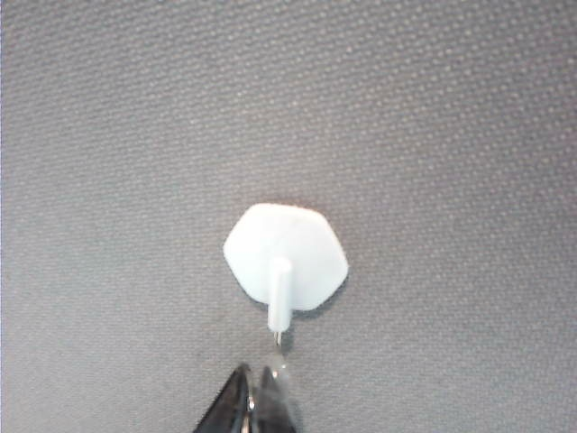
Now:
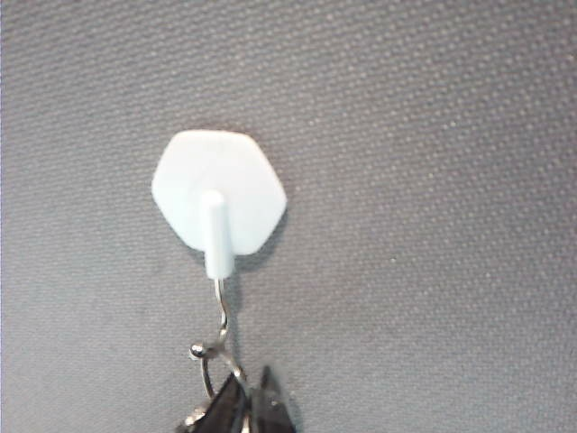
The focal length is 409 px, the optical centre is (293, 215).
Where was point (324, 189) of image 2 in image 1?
[385, 258]
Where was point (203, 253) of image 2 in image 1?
[264, 305]
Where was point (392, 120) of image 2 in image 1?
[455, 205]
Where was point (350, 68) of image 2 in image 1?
[419, 161]
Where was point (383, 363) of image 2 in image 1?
[427, 407]
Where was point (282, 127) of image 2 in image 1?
[351, 205]
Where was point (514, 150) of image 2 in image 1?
[564, 236]
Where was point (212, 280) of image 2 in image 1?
[271, 331]
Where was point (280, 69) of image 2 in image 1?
[354, 158]
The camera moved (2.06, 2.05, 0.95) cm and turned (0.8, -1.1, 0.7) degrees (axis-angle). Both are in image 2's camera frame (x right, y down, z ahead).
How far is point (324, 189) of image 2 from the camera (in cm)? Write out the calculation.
Same point in image 1: (385, 258)
Lens distortion: small
Corrected for the turn = (385, 258) rotated by (-0.8, 1.1, -0.7) degrees = (394, 263)
Shift in y = 263 - 189 = 74 px
Pixels from centre = 263 - 215 = 48 px
Depth = (focal length * move down - pixels from centre * move ahead) / shift = (409 * 2.05 - 48 * 0.95) / 74 = (838.45 - 45.6) / 74 = 792.85 / 74 = 10.7 cm
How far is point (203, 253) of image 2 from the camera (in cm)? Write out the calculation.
Same point in image 1: (264, 305)
Lens distortion: small
Corrected for the turn = (264, 305) rotated by (-0.8, 1.1, -0.7) degrees = (273, 311)
Shift in x = 273 - 203 = 70 px
Pixels from centre = 273 - 293 = -20 px
Depth = (focal length * move right - pixels from centre * move ahead) / shift = (409 * 2.06 - (-20) * 0.95) / 70 = (842.54 - (-19)) / 70 = 861.54 / 70 = 12.3 cm
